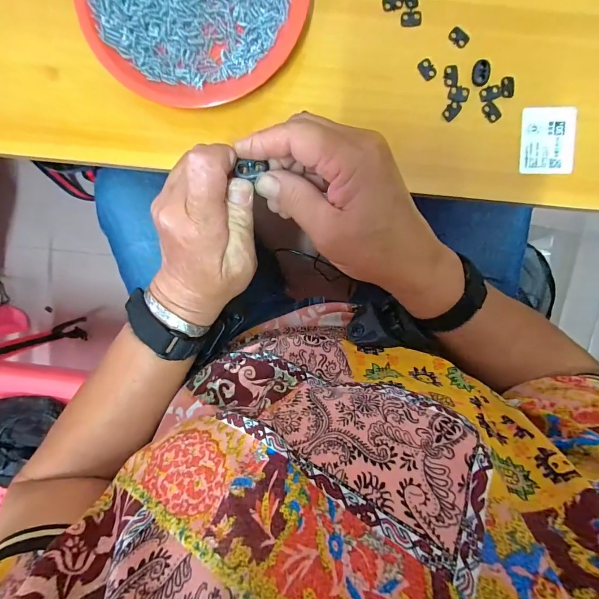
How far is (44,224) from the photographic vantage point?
2.662 ft

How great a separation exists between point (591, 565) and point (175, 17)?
17.56 inches

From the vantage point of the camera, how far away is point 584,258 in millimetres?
774

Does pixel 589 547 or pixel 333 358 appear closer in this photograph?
pixel 589 547

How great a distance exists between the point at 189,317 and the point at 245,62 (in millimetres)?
230

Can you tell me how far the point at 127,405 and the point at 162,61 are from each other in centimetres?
29.9

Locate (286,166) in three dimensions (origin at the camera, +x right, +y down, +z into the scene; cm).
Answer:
(-0.8, -8.5, 21.4)

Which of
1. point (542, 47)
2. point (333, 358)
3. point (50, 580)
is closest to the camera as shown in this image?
point (50, 580)

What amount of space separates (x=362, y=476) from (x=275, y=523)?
5.0 centimetres

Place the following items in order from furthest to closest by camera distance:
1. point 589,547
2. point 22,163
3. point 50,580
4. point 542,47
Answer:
point 22,163 > point 542,47 > point 50,580 > point 589,547

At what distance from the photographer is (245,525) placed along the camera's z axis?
16.7 centimetres

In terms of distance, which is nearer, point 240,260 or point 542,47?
point 240,260

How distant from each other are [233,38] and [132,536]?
14.75 inches

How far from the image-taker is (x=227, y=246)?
21.2 cm

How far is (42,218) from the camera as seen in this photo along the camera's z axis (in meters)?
0.80

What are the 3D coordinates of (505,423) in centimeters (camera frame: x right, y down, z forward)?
(13.2, 8.0, 21.4)

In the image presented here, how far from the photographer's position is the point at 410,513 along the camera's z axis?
158 mm

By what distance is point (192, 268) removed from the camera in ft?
0.71

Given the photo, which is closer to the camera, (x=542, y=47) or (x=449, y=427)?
(x=449, y=427)

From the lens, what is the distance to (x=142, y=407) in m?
0.27

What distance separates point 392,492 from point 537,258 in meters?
0.84

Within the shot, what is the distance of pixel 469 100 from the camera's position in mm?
308

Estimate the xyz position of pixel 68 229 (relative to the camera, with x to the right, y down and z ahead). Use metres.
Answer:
(-0.570, -0.173, 0.826)
